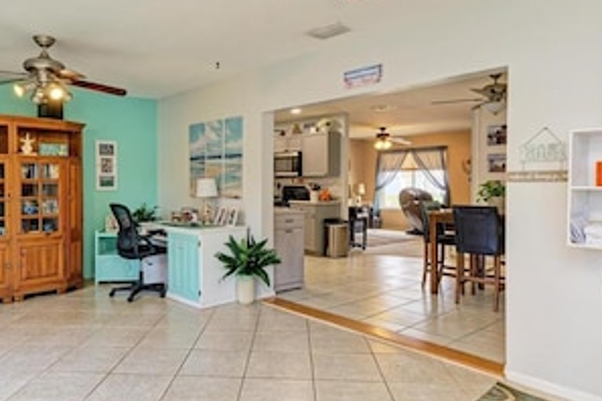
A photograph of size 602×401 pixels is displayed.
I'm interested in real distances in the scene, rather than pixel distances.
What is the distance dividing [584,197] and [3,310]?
507 cm

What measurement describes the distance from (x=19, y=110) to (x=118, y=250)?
7.08 feet

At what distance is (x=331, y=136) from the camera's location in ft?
27.4

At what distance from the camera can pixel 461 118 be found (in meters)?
8.91

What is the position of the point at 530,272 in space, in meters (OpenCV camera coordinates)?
(1.43, 0.45, 3.20)

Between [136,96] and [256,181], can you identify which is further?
[136,96]

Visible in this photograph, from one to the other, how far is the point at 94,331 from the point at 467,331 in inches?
127

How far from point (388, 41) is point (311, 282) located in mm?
3320

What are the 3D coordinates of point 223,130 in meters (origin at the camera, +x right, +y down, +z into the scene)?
(-0.95, -0.83, 5.42)

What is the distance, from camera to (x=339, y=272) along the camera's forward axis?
22.4 feet

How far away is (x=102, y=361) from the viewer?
331cm

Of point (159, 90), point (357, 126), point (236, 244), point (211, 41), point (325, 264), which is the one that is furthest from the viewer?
point (357, 126)

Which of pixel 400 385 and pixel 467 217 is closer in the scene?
pixel 400 385

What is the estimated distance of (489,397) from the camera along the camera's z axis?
3.02m

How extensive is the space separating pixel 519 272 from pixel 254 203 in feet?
9.01

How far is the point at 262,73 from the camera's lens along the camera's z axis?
4.93m

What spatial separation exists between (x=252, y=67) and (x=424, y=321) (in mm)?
3040

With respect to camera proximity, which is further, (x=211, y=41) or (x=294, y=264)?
(x=294, y=264)

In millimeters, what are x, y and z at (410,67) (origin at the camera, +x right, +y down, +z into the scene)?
(812, -1038, 3697)

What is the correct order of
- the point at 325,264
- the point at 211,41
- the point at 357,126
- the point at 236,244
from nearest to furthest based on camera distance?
the point at 211,41, the point at 236,244, the point at 325,264, the point at 357,126

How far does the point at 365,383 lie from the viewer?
10.3ft

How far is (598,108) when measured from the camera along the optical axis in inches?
113

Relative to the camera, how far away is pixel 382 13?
3.47 metres
